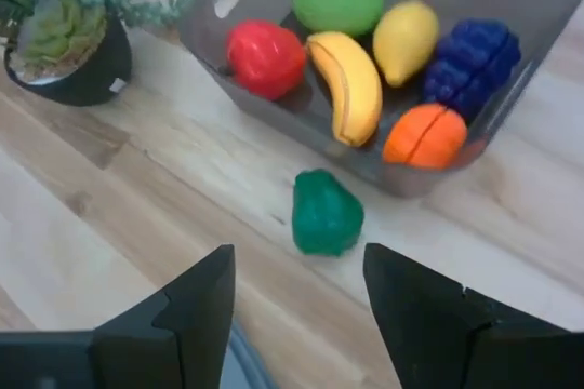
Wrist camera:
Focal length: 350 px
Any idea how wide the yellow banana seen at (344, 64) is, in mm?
32 mm.
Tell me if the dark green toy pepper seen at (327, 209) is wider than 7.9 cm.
No.
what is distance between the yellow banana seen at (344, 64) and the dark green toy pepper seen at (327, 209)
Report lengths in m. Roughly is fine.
0.10 m.
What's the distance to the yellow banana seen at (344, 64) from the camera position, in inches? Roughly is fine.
9 in.
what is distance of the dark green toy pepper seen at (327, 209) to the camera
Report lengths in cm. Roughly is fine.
21 cm.
